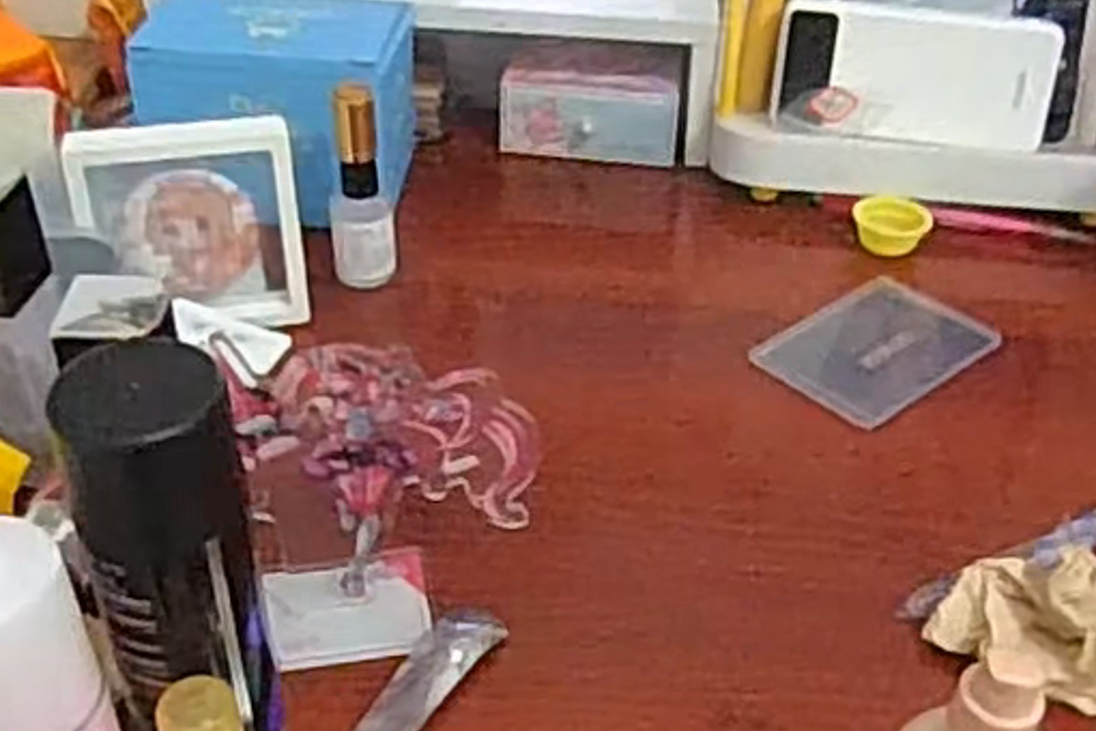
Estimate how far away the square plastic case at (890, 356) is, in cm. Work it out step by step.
Opposite edges: (750, 360), (1000, 338)
Physical span ~ 11.2 cm
Span in pixels = sqrt((1000 - 750)**2 + (360 - 338)**2) = 251 px
Focal length ~ 1310 px
Depth = focal length * physical span / span in pixels = 1310 * 11.2 / 251 = 58.5 cm
